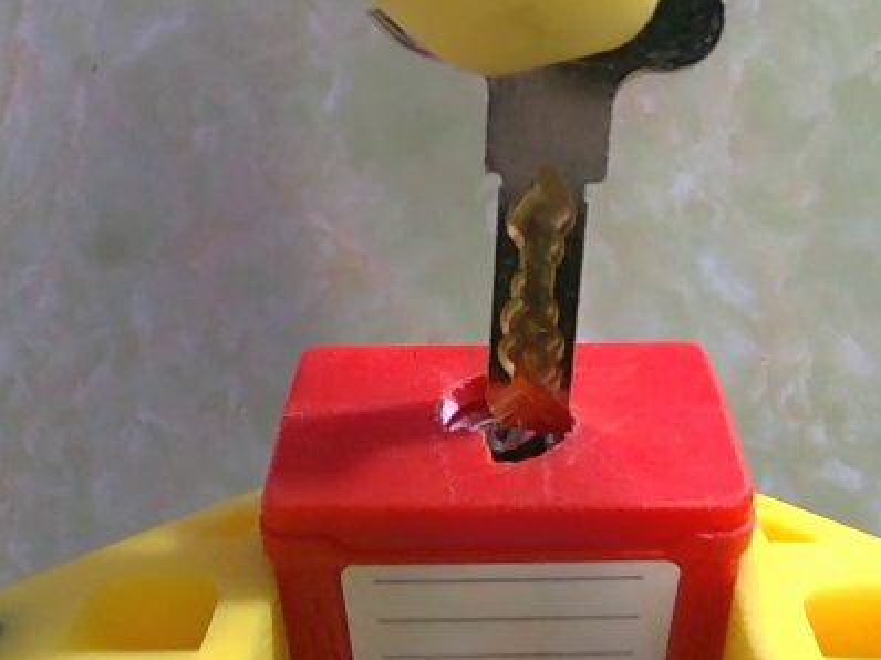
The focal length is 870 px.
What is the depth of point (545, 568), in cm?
6.7
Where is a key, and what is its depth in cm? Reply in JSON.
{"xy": [552, 111], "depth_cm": 6.7}
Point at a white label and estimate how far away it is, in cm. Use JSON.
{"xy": [468, 652], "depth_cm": 7.2}
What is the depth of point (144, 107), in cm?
38.4
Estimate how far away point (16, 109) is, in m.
0.408
